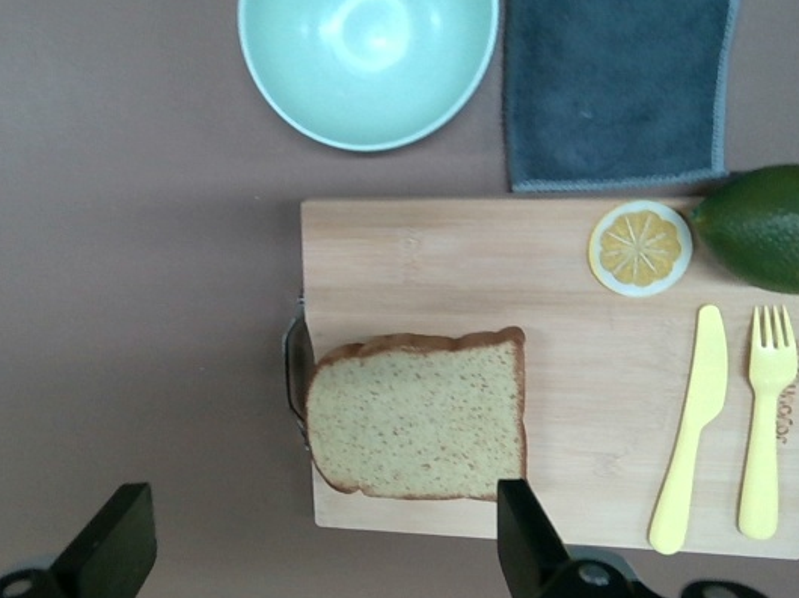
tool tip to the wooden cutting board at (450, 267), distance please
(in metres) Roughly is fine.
Close to 0.22 metres.
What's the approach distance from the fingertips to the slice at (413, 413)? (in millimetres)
About 208 millimetres along the axis.
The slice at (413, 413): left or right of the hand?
The slice at (413, 413)? right.
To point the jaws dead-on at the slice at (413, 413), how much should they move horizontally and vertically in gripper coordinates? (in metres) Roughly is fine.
Aligning the claw with the slice at (413, 413) in the gripper's frame takes 0.04 metres to the right and 0.05 metres down.
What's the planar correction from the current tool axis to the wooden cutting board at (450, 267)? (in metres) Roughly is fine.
Shift 0.07 metres to the right and 0.04 metres up.
